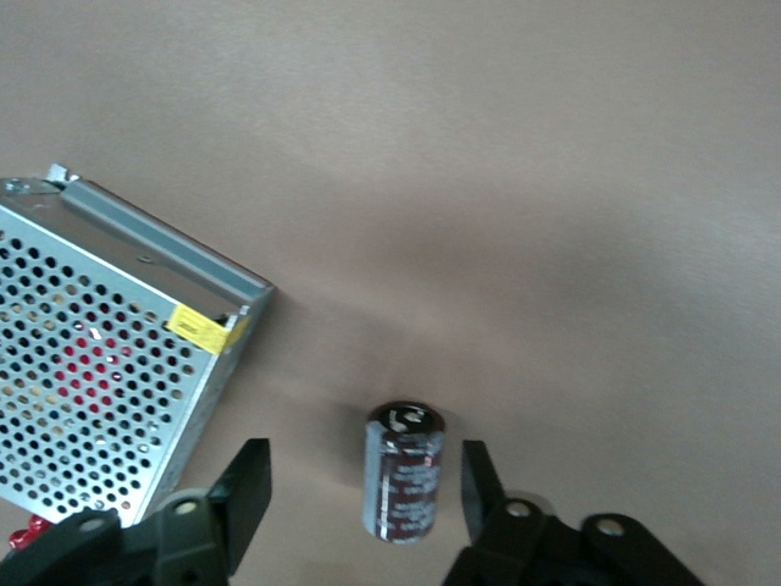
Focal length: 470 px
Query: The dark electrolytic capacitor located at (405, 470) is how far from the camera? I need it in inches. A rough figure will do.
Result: About 7 in.
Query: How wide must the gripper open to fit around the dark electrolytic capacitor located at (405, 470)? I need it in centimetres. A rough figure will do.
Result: roughly 3 cm
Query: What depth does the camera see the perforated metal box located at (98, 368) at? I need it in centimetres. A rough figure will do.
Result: The camera is 16 cm from the perforated metal box located at (98, 368).
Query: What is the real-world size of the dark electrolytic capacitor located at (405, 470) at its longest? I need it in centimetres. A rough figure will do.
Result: Probably 5 cm.
